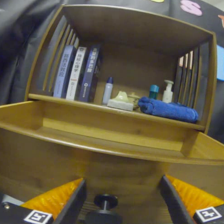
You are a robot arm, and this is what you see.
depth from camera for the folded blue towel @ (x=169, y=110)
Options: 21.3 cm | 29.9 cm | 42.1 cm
42.1 cm

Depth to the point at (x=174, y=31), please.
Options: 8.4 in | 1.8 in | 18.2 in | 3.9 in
18.2 in

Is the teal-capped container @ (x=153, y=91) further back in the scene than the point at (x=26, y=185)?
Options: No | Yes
Yes

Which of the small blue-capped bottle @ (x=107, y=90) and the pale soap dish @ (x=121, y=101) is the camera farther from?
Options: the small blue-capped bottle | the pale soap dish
the small blue-capped bottle

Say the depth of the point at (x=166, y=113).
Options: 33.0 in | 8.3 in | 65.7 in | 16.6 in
16.6 in

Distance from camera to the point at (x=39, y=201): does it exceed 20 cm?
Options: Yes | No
No

